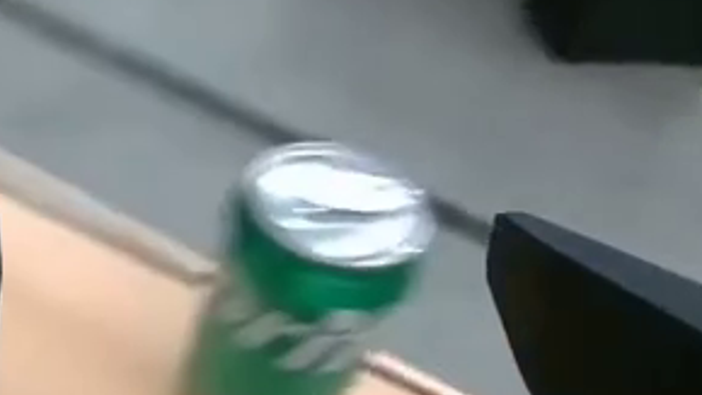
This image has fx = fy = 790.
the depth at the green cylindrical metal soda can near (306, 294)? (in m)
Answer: 0.25
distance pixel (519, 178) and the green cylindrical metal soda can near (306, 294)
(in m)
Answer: 1.70
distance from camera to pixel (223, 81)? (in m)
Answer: 1.81
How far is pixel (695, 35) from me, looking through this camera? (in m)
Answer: 2.39
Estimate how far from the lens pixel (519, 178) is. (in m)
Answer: 1.91
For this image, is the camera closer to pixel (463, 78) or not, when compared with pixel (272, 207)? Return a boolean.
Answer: False
